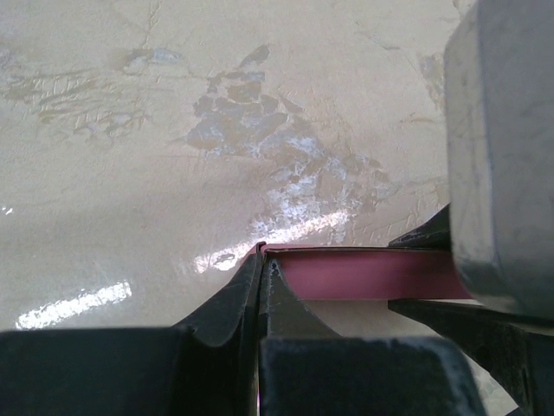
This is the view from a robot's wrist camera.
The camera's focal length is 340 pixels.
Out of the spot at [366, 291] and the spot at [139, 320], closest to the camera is the spot at [366, 291].
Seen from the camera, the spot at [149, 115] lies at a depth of 25.2 cm.
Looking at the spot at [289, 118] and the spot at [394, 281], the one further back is the spot at [289, 118].
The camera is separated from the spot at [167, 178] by 24.1 cm.
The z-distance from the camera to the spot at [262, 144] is 26.4 cm.
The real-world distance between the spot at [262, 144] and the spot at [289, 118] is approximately 3.4 cm.
